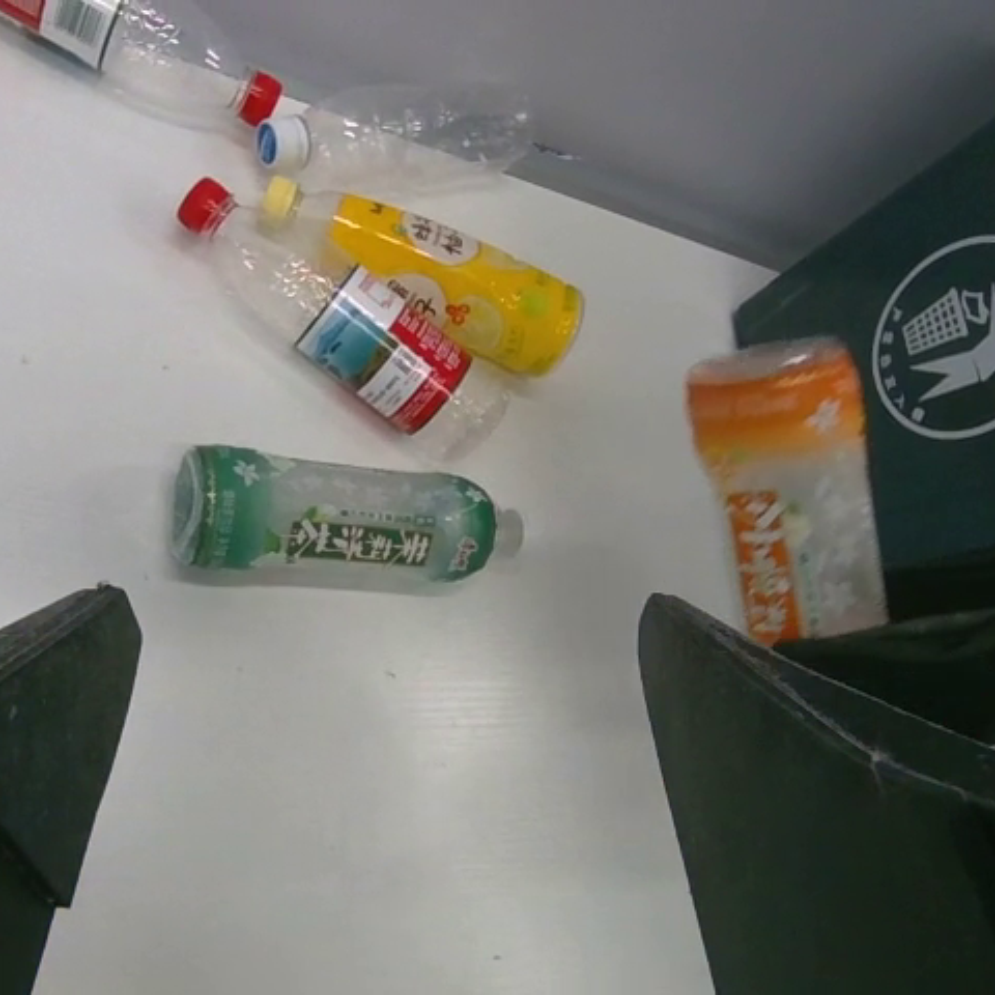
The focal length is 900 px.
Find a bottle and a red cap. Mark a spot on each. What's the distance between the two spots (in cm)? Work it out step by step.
Bottle: at (336, 311), depth ≈ 52.1 cm
Red cap: at (262, 94), depth ≈ 55.6 cm
Gap across the image ≈ 15.2 cm
Depth gap = 55.6 - 52.1 = 3.5 cm
Distance = sqrt(gap across the image^2 + depth gap^2) = sqrt(15.2^2 + 3.5^2) = 15.6 cm
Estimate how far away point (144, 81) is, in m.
0.551
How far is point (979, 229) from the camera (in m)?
0.579
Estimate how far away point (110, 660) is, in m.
0.138
